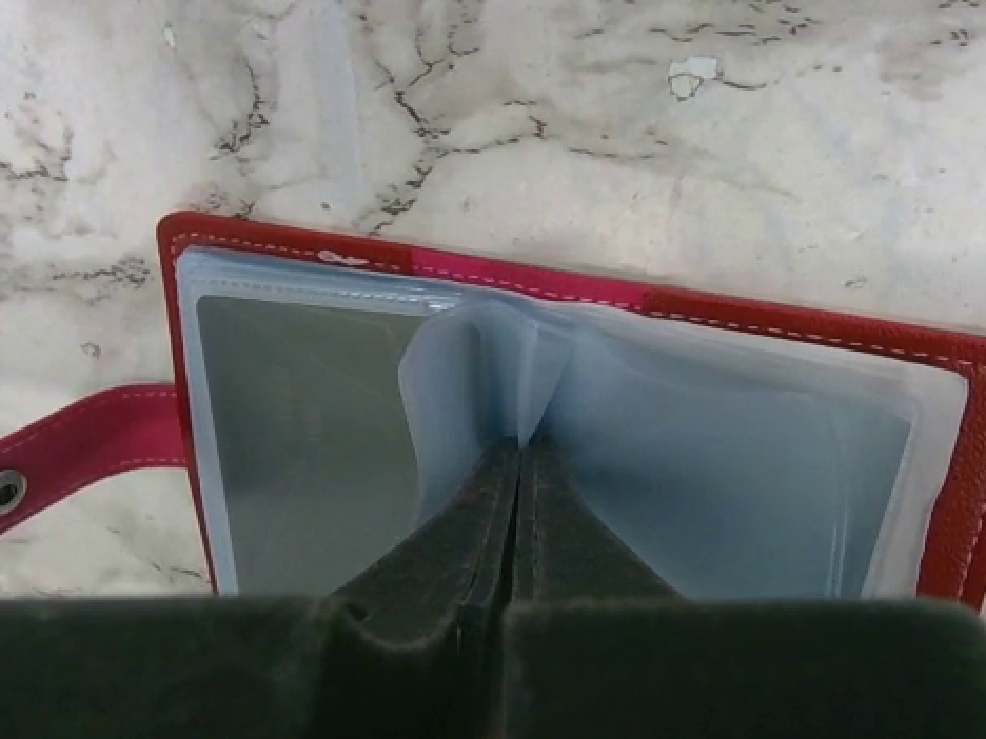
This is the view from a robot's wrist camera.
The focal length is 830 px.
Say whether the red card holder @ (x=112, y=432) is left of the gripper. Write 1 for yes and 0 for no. 1
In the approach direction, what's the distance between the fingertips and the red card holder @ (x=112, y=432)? It's 2.1 centimeters.
